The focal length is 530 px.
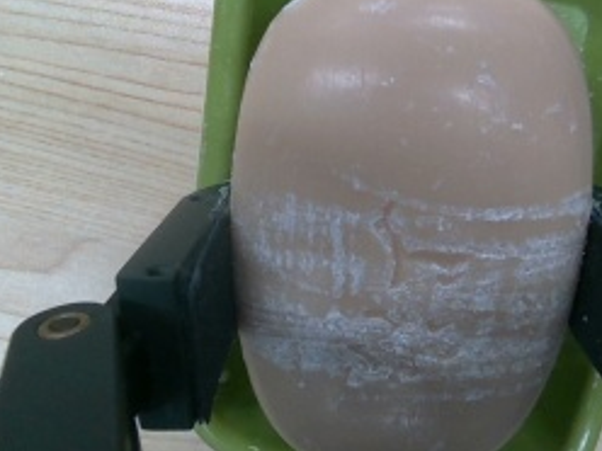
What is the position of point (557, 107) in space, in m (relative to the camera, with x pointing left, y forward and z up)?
(-0.030, 0.059, 0.014)

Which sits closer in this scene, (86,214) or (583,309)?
(583,309)

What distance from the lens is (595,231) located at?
71 mm

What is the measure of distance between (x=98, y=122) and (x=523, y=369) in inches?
4.52

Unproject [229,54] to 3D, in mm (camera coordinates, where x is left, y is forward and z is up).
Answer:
(12, 94, 30)

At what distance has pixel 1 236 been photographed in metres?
0.152

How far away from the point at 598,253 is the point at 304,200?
0.043m

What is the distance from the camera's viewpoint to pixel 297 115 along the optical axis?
0.060m

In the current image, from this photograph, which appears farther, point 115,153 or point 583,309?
point 115,153

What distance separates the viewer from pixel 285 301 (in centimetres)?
6.9

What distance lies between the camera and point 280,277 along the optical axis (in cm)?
6.9

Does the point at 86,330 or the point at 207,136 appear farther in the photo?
the point at 207,136

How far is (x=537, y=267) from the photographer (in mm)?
63

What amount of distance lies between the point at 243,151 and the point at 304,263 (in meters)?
0.016

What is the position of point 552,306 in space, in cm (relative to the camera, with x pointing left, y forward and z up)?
(-3.4, 6.7, -1.1)

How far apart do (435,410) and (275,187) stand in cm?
3.7

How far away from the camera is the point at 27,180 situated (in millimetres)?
146

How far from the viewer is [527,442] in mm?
122

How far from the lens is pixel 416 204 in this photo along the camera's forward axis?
5.9cm

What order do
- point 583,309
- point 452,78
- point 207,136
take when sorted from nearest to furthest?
point 452,78 → point 583,309 → point 207,136

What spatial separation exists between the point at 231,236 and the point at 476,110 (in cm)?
3.8

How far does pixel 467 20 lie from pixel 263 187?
0.031m

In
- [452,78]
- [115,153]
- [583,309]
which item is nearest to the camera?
[452,78]
